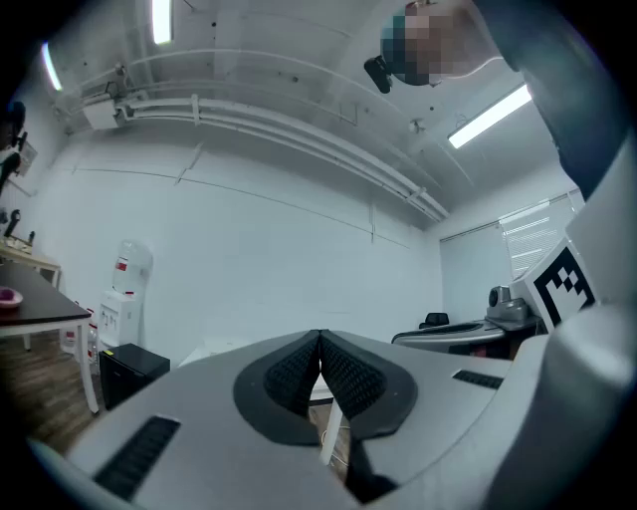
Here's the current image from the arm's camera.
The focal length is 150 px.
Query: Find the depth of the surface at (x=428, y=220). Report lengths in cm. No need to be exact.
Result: 258 cm
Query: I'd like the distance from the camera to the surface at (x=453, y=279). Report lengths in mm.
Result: 1941 mm
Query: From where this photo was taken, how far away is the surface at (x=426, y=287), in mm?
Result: 2301 mm
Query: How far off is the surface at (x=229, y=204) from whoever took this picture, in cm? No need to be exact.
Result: 140 cm
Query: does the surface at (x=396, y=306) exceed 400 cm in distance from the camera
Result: no
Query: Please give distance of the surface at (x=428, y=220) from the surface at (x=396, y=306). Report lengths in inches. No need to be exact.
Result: 75 in
